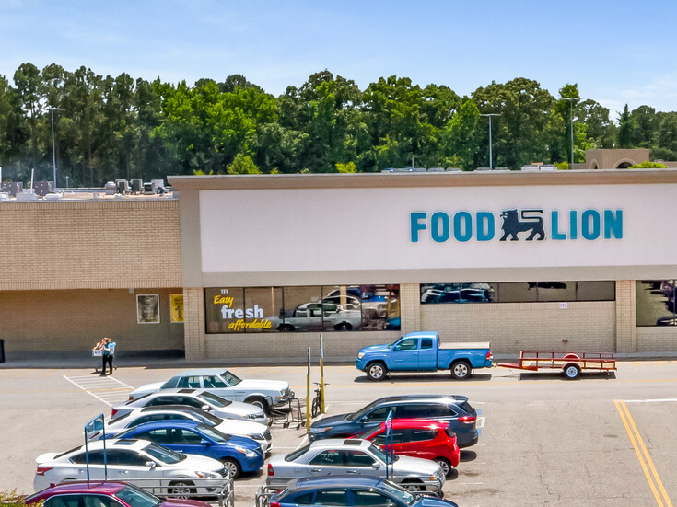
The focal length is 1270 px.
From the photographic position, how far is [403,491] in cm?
2251

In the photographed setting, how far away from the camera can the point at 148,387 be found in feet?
122

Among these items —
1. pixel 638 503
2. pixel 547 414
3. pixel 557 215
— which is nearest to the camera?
pixel 638 503

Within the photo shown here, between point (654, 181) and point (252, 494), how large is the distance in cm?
2681

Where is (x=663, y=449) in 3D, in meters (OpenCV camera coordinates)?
(8.00, 4.83, 30.40)

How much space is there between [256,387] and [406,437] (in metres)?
8.79

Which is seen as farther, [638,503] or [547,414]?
[547,414]

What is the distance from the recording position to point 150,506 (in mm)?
22869

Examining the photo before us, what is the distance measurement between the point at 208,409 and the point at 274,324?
1839 cm

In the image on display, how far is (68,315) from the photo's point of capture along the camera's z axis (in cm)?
5360

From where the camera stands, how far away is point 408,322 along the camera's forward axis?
5028 cm

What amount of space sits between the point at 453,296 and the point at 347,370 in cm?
555

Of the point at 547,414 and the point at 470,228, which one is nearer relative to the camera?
the point at 547,414

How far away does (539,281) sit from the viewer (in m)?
49.7

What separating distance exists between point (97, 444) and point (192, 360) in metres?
23.0

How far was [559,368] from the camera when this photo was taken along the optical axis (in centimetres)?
4511

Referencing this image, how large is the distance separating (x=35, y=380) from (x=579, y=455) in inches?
926

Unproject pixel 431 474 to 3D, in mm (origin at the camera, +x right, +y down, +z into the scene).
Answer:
(1853, 4429, 25239)

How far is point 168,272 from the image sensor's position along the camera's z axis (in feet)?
167

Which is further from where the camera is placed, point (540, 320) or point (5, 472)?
point (540, 320)

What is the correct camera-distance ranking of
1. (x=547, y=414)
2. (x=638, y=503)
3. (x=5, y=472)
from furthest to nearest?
(x=547, y=414), (x=5, y=472), (x=638, y=503)

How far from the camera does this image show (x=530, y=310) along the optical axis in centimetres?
4980

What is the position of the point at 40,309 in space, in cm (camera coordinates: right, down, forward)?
(-1183, 234, 5359)
